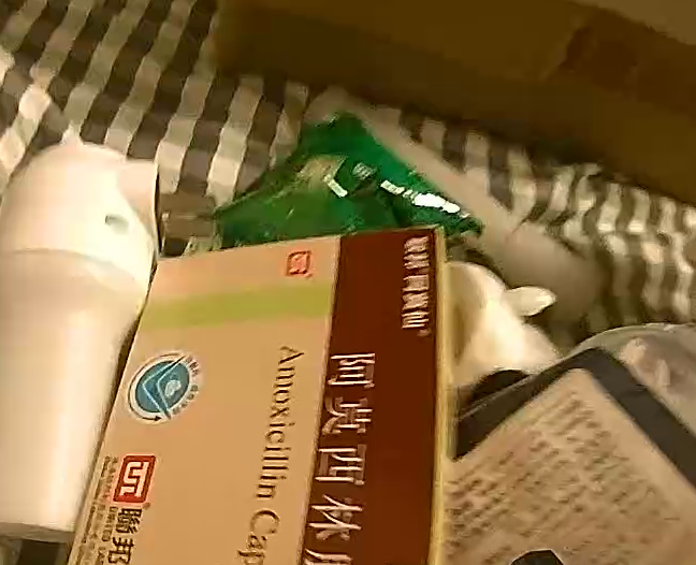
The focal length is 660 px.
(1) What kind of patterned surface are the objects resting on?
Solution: The objects are resting on a checkered fabric.
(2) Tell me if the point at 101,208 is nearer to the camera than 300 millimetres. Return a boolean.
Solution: True
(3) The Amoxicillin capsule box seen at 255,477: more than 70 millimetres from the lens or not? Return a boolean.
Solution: True
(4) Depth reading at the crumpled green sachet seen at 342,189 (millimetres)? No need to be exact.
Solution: Approx. 189 millimetres
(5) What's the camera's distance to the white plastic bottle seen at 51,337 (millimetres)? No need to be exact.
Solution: Approx. 134 millimetres
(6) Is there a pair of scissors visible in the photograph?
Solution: No, none is visible.
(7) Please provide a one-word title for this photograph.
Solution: Medicine
